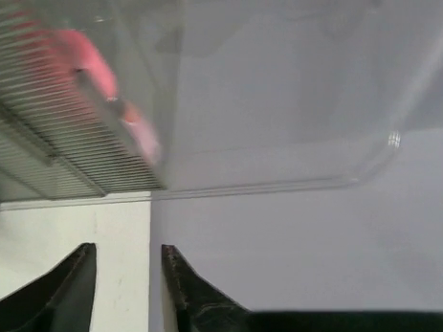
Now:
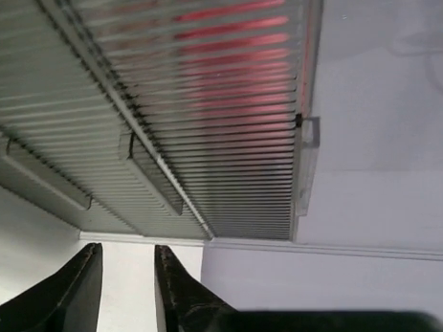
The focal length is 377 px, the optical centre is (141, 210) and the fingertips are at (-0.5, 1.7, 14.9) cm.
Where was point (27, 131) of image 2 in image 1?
out of view
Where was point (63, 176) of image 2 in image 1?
out of view
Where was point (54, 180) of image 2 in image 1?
out of view
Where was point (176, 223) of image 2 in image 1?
[67, 183]
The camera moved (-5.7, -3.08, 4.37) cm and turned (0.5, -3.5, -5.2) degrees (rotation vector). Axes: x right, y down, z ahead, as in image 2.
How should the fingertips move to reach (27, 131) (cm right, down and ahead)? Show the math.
In image 1: out of view, so can't triangulate
Estimated depth ≈ 14.1 cm
Right of the camera = (x − centre x) × depth / focal length = (27 − 141) × 14.1 / 377 = -4.3 cm
Down from the camera = (y − centre y) × depth / focal length = (131 − 210) × 14.1 / 377 = -3.0 cm
Offset = (right, down, depth) − fingertips = (-4.3, -3.0, 14.1) − (-0.5, 1.7, 14.9) = (-3.8, -4.7, -0.8) cm
Between the fingers? no
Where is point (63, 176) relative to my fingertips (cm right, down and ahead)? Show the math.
In image 1: out of view, so can't triangulate
Estimated depth ≈ 18.1 cm
Right of the camera = (x − centre x) × depth / focal length = (63 − 141) × 18.1 / 377 = -3.7 cm
Down from the camera = (y − centre y) × depth / focal length = (176 − 210) × 18.1 / 377 = -1.6 cm
Offset = (right, down, depth) − fingertips = (-3.7, -1.6, 18.1) − (-0.5, 1.7, 14.9) = (-3.2, -3.3, 3.2) cm
Between the fingers? no
